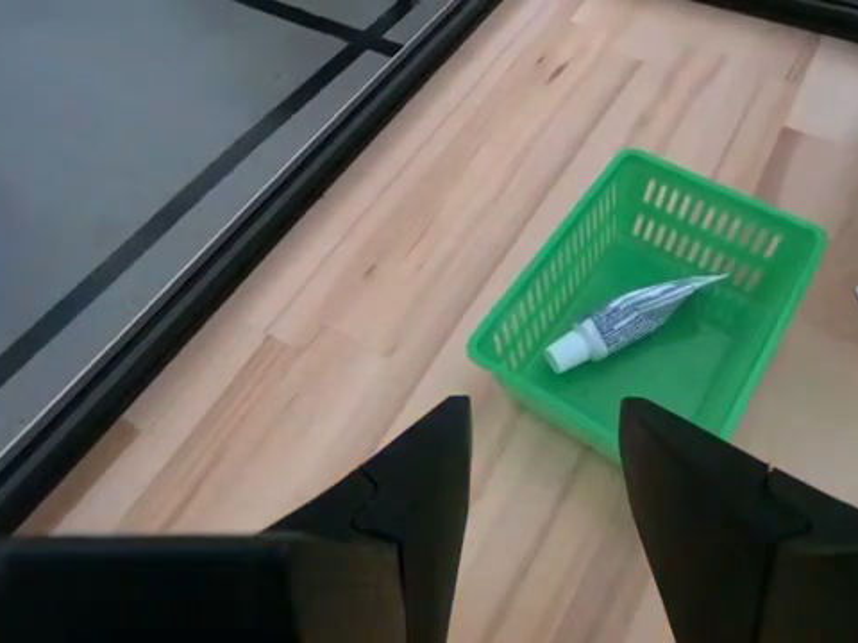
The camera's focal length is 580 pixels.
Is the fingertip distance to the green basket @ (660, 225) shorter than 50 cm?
yes
